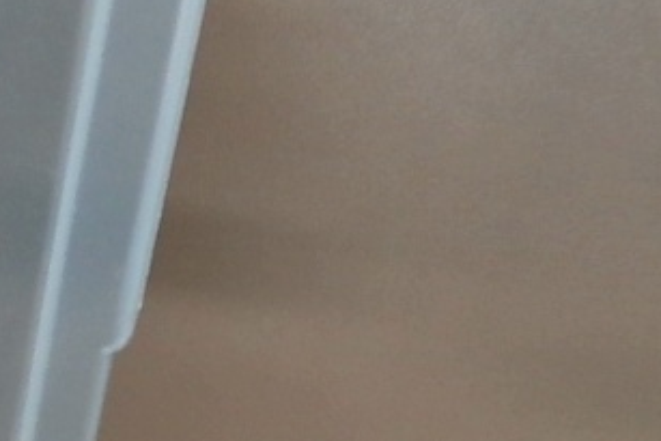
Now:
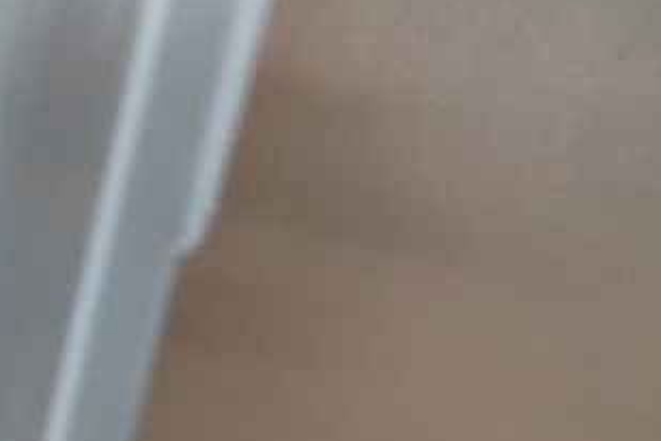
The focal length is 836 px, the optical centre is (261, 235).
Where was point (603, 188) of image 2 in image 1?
[495, 172]
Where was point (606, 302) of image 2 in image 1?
[500, 274]
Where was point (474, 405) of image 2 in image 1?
[387, 372]
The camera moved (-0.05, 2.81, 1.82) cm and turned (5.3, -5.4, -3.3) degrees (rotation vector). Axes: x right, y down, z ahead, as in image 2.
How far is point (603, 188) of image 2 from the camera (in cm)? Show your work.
Same point in image 1: (495, 172)
Lens distortion: small
Corrected for the turn = (495, 172) rotated by (-5.3, 5.4, 3.3) degrees = (583, 265)
Disparity in y = 265 - 188 = 77 px
Pixels from centre = 265 - 235 = 30 px
Depth = (focal length * move down - pixels from centre * move ahead) / disparity = (836 * 2.81 - 30 * 1.82) / 77 = (2349.16 - 54.6) / 77 = 2294.56 / 77 = 29.8 cm
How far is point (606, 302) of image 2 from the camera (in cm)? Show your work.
Same point in image 1: (500, 274)
Lens distortion: small
Corrected for the turn = (500, 274) rotated by (-5.3, 5.4, 3.3) degrees = (586, 371)
Disparity in y = 371 - 302 = 69 px
Pixels from centre = 371 - 235 = 136 px
Depth = (focal length * move down - pixels from centre * move ahead) / disparity = (836 * 2.81 - 136 * 1.82) / 69 = (2349.16 - 247.52) / 69 = 2101.64 / 69 = 30.5 cm
